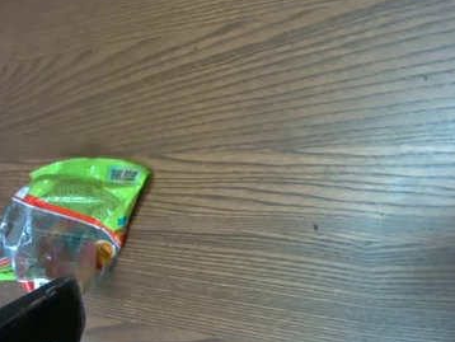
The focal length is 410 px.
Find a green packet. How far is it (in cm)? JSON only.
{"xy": [61, 230], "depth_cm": 37.7}
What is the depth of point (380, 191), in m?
0.314
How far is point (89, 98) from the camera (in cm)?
44.6
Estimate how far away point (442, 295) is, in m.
0.291
